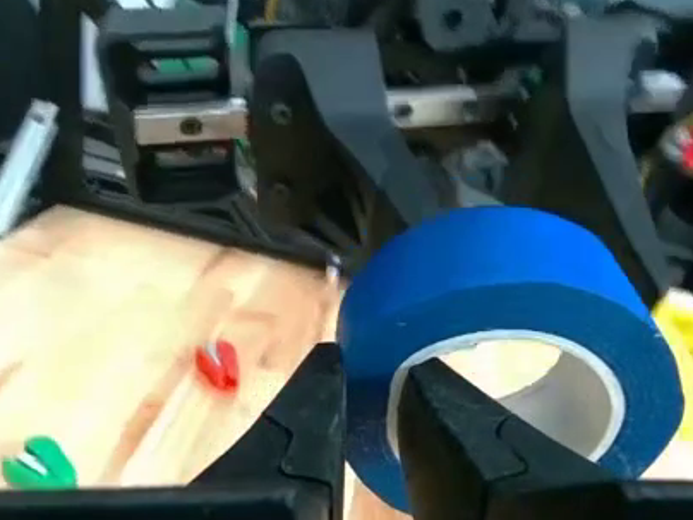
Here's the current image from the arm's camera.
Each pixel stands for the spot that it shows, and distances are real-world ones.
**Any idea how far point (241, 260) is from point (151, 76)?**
Roughly 447 millimeters in a straight line.

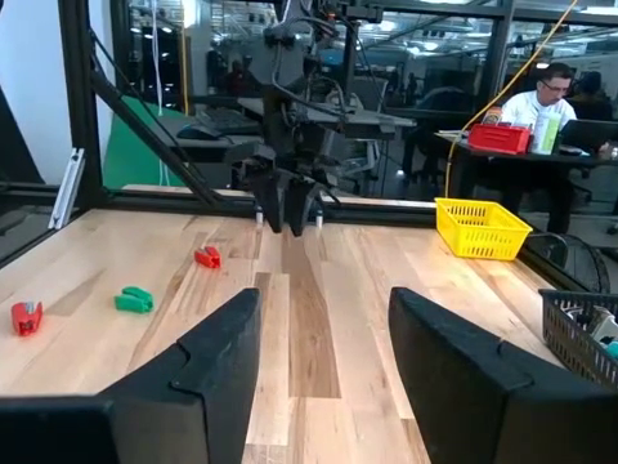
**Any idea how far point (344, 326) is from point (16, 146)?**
Roughly 2802 millimeters in a straight line.

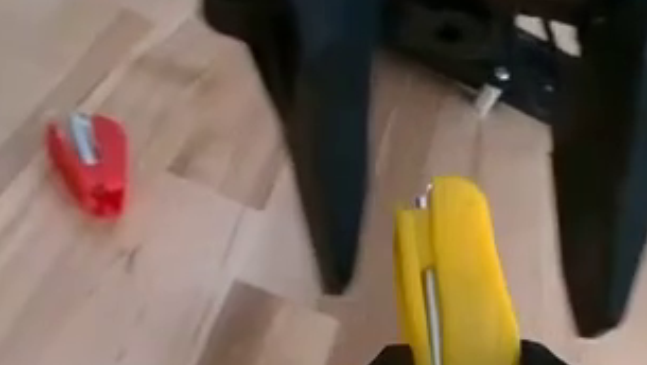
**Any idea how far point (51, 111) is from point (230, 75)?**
Roughly 92 millimeters in a straight line.

